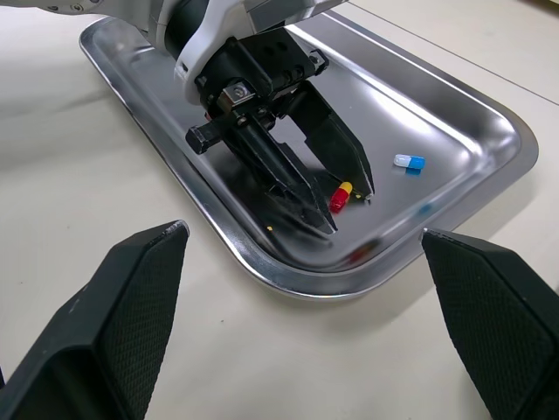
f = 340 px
Which object has the greater depth, the point at 502,313 or the point at 435,379?
The point at 435,379.
Can you measure the point at 502,313 to the point at 385,368? Write numbers in words.
Three inches.
I'd like the distance from the camera to the point at 152,81. Write numbers in words.
Ten inches.
How far is the point at 30,108 from me, looking through this camera? Write numbers in words.
Nine inches.
The point at 385,368 is it farther from camera than the point at 113,33? Write 1 for yes and 0 for no.
0
Tell me how far it is between the point at 30,108 and the point at 472,258. Write numbers in words.
Eleven inches.
How far back from the lens is the point at 472,258? Write numbers in words.
Three inches.
If I drew a straight line from the point at 435,379 to the point at 152,81, how long would it be? Write numbers in words.
Eleven inches.
